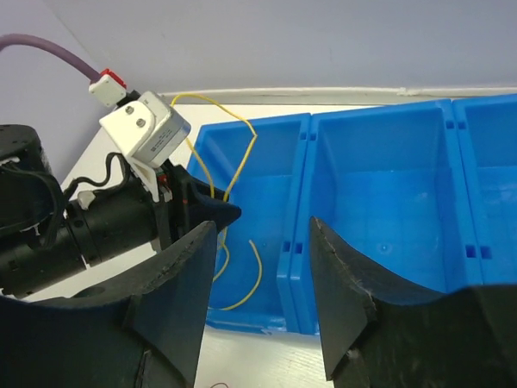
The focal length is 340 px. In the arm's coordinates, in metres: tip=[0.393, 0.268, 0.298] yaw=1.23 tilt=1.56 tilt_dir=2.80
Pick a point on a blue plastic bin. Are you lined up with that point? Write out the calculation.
Blue plastic bin: pixel (384, 181)
Going straight down, the gripper lands at: (351, 359)
Gap right in the picture ≈ 0.076 m
Gap up in the picture ≈ 0.206 m
Picture right, in the arm's axes = (cos(yaw), sin(yaw)) = (cos(1.23), sin(1.23)) = (0.334, 0.942)
Picture up, in the arm's axes = (-sin(yaw), cos(yaw)) = (-0.942, 0.334)
Move = gap right × picture right + gap up × picture up = 0.076 × (0.334, 0.942) + 0.206 × (-0.942, 0.334) = (-0.169, 0.140) m
Target = tip + move = (0.393, 0.268) + (-0.169, 0.140) = (0.224, 0.408) m
Distance to move = √((-0.169)² + 0.140²) = 0.219 m
Lined up (within 0.02 m)? 0.219 ≥ 0.02, so no
